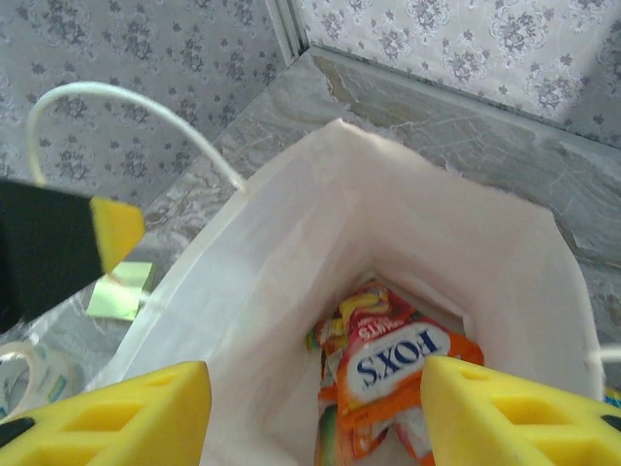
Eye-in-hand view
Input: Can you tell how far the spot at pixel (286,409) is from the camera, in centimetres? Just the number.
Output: 39.2
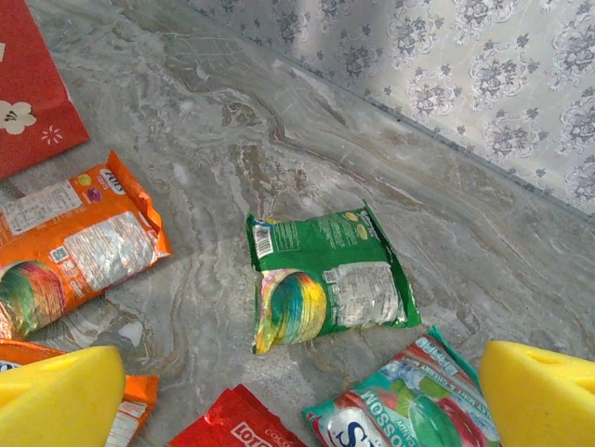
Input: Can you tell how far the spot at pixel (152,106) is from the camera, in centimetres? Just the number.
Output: 45.9
